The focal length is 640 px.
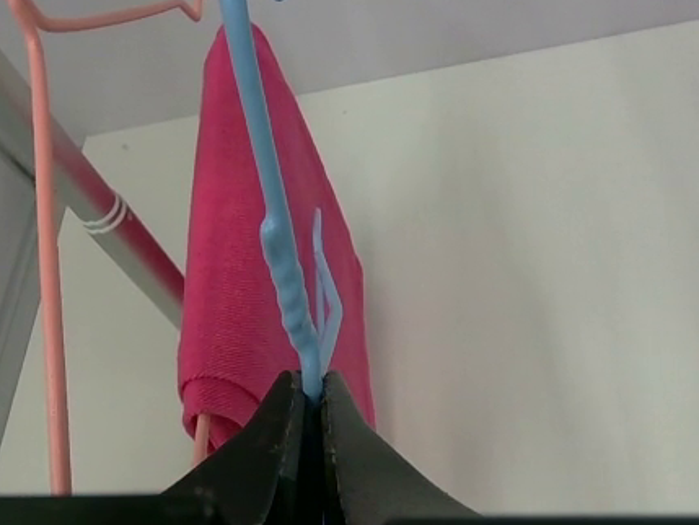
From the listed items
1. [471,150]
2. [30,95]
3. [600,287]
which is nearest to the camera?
[30,95]

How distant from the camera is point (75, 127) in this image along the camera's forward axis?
2.365ft

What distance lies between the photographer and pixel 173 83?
0.667m

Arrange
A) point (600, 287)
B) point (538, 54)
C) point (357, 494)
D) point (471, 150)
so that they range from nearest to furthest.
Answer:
point (357, 494)
point (600, 287)
point (471, 150)
point (538, 54)

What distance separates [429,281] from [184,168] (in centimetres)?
29.6

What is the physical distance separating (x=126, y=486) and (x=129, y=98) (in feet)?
1.346

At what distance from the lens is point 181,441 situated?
50.4 cm

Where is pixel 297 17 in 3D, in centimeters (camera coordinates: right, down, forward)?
(-4.9, -22.6, 60.2)

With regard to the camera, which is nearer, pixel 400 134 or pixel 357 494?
pixel 357 494

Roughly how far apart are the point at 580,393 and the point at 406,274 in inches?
6.48

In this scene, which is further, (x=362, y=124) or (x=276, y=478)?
(x=362, y=124)

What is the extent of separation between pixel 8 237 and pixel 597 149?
62.0 centimetres

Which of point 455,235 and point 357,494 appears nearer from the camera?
point 357,494

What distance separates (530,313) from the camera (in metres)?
0.492

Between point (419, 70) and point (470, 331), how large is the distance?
0.953 ft

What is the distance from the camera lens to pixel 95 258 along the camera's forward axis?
0.632 metres

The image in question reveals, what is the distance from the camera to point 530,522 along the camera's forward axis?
0.033m

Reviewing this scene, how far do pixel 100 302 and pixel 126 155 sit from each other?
0.184 metres

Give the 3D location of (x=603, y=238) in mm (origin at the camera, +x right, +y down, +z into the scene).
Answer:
(197, -18, 511)

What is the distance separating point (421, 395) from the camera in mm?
479

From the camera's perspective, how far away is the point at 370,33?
0.618 m

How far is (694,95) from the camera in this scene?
56.1cm

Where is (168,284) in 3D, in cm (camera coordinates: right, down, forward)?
(-9.9, 1.2, 34.2)
